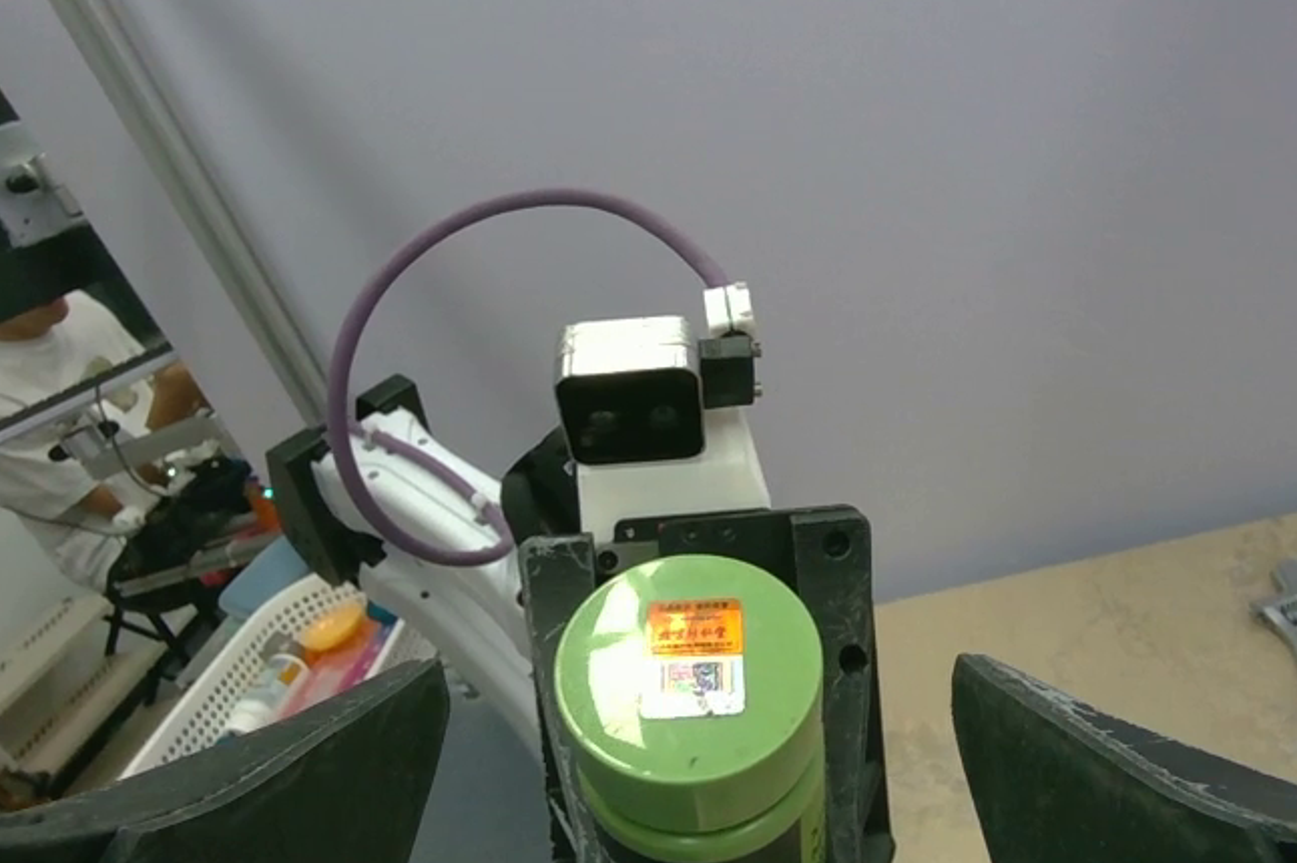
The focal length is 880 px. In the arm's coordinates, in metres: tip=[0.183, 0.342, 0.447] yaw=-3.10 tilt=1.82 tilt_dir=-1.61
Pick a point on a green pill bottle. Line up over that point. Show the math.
Green pill bottle: at (687, 663)
Spot straight below the gripper: (707, 684)
Error right in the picture ≈ -0.003 m
Error up in the picture ≈ 0.005 m
Picture right, in the arm's axes = (cos(yaw), sin(yaw)) = (cos(-3.10), sin(-3.10)) = (-0.999, -0.042)
Picture up, in the arm's axes = (-sin(yaw), cos(yaw)) = (0.042, -0.999)
Move = error right · picture right + error up · picture up = -0.003 · (-0.999, -0.042) + 0.005 · (0.042, -0.999) = (0.003, -0.005) m
Goal = tip + move = (0.183, 0.342) + (0.003, -0.005) = (0.186, 0.337) m
Distance to move = √(0.003² + (-0.005)²) = 0.006 m
Lined up before the move (within 0.02 m)? 0.006 < 0.02, so yes
